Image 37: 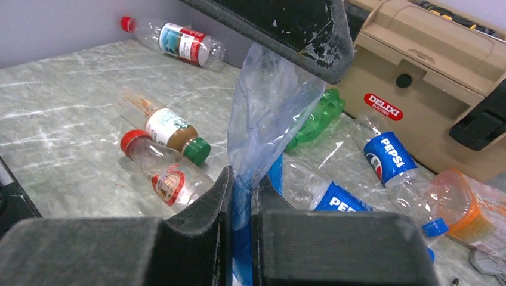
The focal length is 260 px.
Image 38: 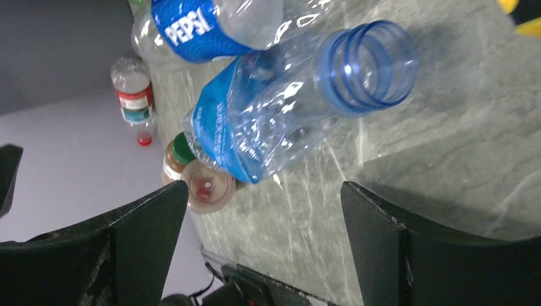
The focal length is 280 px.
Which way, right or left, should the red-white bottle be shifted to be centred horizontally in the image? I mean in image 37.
right

